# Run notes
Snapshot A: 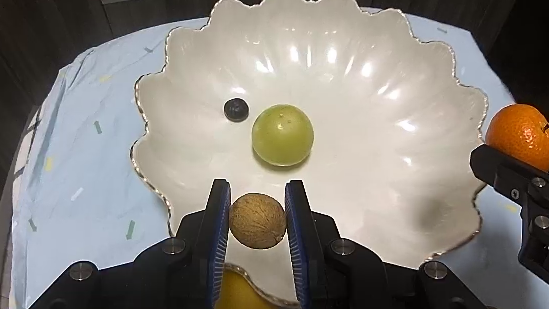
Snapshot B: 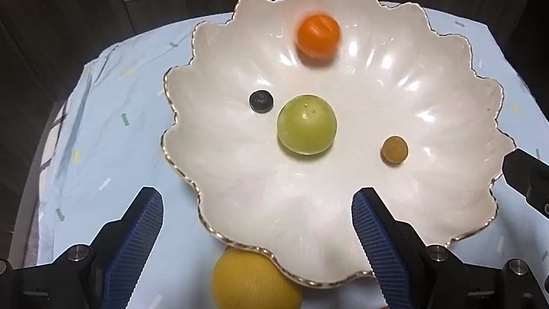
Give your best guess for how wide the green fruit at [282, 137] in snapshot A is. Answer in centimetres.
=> 4.7
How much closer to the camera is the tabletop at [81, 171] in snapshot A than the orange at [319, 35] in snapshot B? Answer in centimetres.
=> 3.9
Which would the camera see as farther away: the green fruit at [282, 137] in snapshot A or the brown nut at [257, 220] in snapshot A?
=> green fruit
